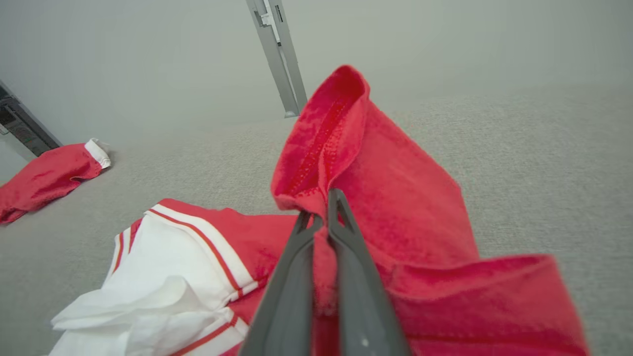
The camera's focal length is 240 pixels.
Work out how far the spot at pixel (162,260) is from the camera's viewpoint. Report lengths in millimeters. 200
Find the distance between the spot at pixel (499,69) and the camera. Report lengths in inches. 23.2
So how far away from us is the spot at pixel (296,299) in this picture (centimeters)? 6.2
